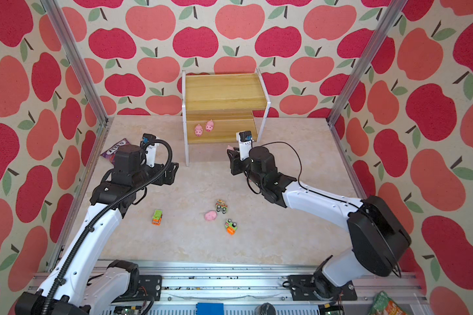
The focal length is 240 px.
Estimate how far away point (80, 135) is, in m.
1.051
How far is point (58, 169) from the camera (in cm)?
89.8
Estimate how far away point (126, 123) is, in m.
1.214
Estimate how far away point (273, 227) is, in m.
0.885
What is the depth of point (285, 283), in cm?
73.9
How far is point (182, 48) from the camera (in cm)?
98.8
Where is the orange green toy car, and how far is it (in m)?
(156, 218), 0.875 m
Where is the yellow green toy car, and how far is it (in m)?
(221, 206), 0.903 m
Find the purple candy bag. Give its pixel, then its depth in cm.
(110, 153), 106.2 cm
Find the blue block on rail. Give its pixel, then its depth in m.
(202, 309), 0.703 m
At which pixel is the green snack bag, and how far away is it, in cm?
(385, 312), 70.0 cm
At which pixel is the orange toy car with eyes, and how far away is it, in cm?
(231, 226), 85.9 cm
